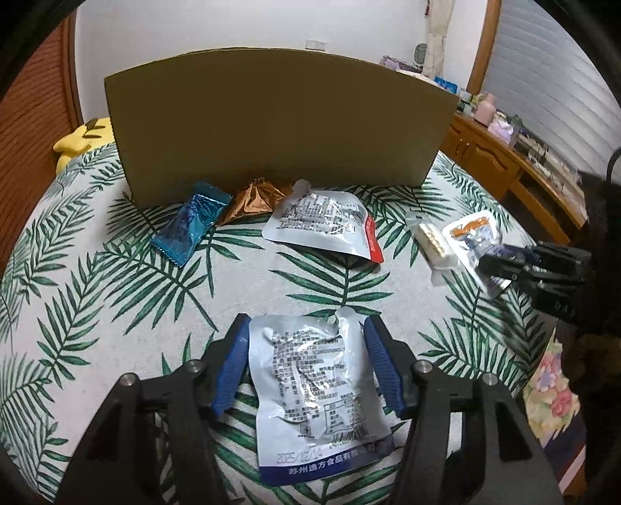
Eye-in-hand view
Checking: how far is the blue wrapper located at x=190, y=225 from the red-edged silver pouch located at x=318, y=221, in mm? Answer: They're about 91 millimeters apart.
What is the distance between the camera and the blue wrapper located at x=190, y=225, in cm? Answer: I'd estimate 15.2 centimeters.
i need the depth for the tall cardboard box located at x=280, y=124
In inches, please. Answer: Maybe 6.1 inches.
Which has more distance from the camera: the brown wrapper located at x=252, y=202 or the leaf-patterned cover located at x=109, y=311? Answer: That would be the brown wrapper.
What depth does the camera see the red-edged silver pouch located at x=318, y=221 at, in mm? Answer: Its depth is about 165 millimeters.
